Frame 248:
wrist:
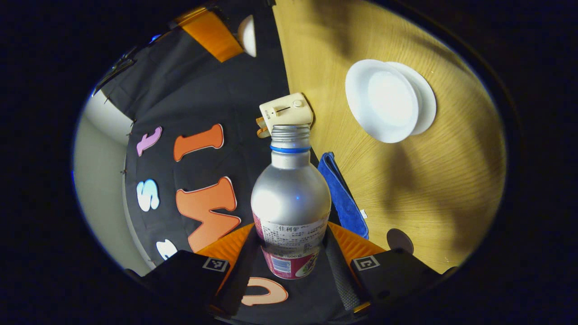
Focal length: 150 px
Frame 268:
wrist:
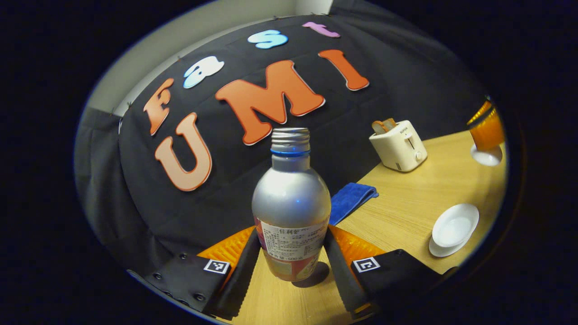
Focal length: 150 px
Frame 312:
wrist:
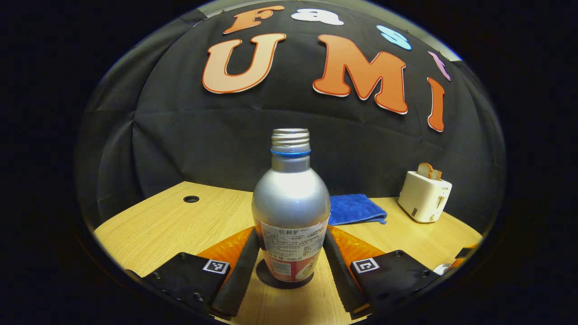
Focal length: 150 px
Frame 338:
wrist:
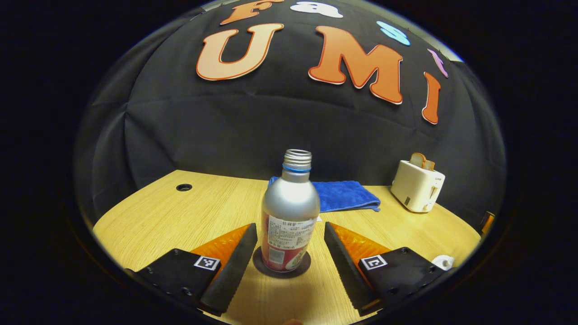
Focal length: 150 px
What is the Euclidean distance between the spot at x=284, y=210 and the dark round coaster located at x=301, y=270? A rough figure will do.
120 mm
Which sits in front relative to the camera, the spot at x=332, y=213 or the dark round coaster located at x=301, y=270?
The dark round coaster located at x=301, y=270
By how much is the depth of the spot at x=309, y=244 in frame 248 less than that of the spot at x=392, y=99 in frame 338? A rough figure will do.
265 mm
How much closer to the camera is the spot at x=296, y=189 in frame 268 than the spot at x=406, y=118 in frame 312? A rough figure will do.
294 mm
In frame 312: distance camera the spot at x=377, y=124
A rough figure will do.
393 mm
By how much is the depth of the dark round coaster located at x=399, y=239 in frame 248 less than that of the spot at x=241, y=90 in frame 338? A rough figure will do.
183 mm
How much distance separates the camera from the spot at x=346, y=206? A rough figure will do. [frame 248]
362 mm
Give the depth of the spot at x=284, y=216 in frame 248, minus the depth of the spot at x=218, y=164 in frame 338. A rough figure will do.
-355 mm
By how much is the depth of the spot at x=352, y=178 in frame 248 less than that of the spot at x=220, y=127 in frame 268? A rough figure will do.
153 mm
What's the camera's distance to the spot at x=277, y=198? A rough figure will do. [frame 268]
88 mm
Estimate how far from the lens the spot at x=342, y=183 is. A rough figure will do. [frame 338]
434 mm
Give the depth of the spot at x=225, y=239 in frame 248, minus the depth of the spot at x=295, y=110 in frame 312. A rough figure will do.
-282 mm
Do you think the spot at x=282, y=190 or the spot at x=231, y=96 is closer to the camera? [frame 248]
The spot at x=282, y=190
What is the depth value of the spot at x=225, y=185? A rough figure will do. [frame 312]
465 mm
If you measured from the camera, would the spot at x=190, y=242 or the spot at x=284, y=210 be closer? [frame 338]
The spot at x=284, y=210
